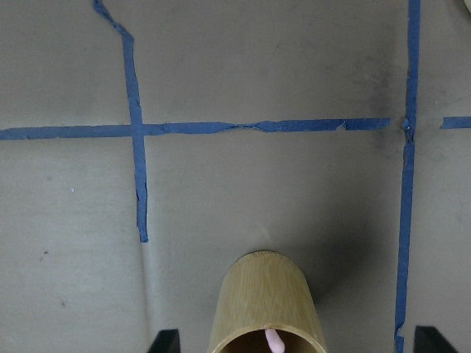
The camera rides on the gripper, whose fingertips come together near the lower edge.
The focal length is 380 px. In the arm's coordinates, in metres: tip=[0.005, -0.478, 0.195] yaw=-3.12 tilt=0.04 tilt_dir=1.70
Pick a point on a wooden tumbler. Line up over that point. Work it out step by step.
Wooden tumbler: at (266, 295)
Spot straight below the gripper: (279, 234)
Offset right in the picture ≈ -0.013 m
Offset up in the picture ≈ -0.023 m
Picture right, in the arm's axes = (cos(yaw), sin(yaw)) = (cos(-3.12), sin(-3.12)) = (-1.000, -0.022)
Picture up, in the arm's axes = (-sin(yaw), cos(yaw)) = (0.022, -1.000)
Move = offset right * picture right + offset up * picture up = -0.013 * (-1.000, -0.022) + (-0.023) * (0.022, -1.000) = (0.012, 0.023) m
New position = tip + move = (0.005, -0.478) + (0.012, 0.023) = (0.017, -0.455) m
Length of the move = sqrt(0.012^2 + 0.023^2) = 0.026 m
Lined up before the move (within 0.02 m)? 0.026 >= 0.02, so no
